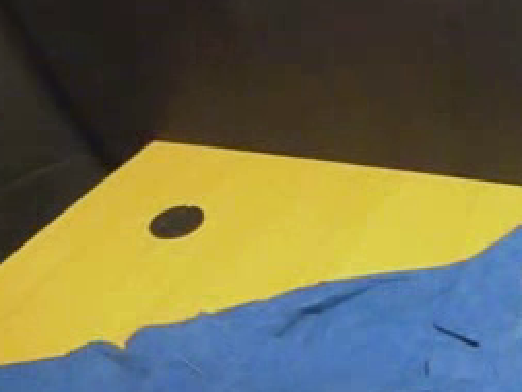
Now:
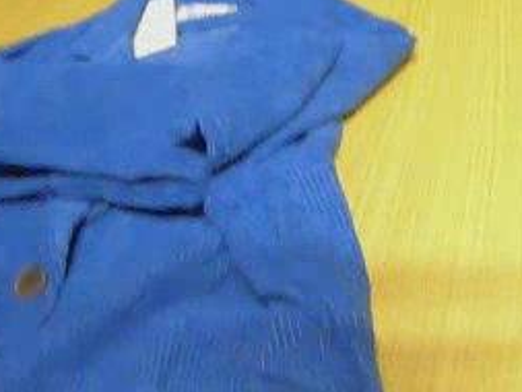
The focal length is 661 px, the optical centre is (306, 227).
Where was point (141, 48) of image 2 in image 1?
out of view
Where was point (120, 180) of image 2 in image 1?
out of view
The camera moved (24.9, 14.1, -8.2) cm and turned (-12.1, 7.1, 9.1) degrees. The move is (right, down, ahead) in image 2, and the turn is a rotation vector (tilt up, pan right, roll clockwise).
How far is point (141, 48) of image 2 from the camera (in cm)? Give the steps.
In image 1: out of view, so can't triangulate
Depth by eye ~ 52.3 cm
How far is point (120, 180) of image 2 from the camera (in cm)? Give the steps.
In image 1: out of view, so can't triangulate
Depth by eye ~ 35.5 cm
